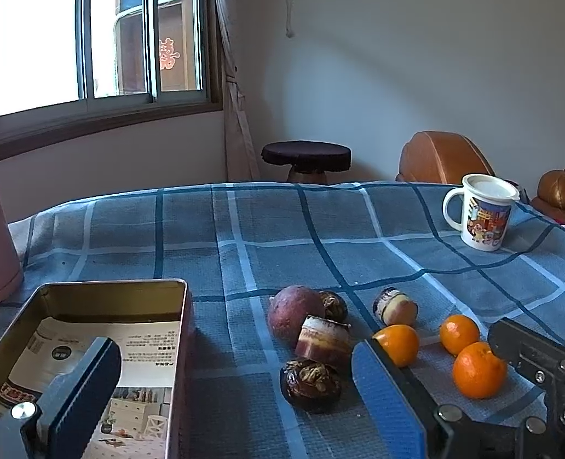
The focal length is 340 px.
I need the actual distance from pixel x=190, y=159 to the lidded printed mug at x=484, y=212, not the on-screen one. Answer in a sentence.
The segment joining pixel x=190, y=159 and the lidded printed mug at x=484, y=212 has a length of 1.94 m.
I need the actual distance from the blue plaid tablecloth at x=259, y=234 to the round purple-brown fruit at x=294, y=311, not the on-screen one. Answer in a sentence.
The segment joining the blue plaid tablecloth at x=259, y=234 and the round purple-brown fruit at x=294, y=311 has a length of 0.21 m.
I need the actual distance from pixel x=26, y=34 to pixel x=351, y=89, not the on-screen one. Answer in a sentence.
The segment joining pixel x=26, y=34 and pixel x=351, y=89 has a length of 2.19 m.
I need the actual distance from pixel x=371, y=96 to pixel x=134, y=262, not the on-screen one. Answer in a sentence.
The segment joining pixel x=371, y=96 and pixel x=134, y=262 has a length of 2.44 m.
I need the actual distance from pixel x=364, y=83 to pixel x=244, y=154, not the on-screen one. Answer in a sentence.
The segment joining pixel x=364, y=83 and pixel x=244, y=154 has a length of 1.09 m.
